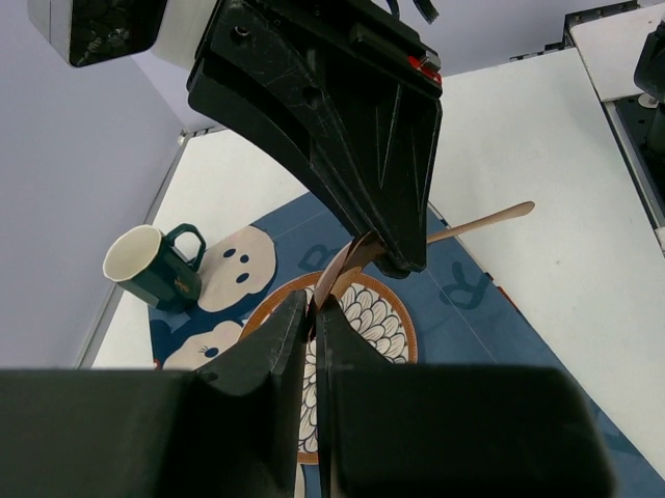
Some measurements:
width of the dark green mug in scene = 11.7 centimeters
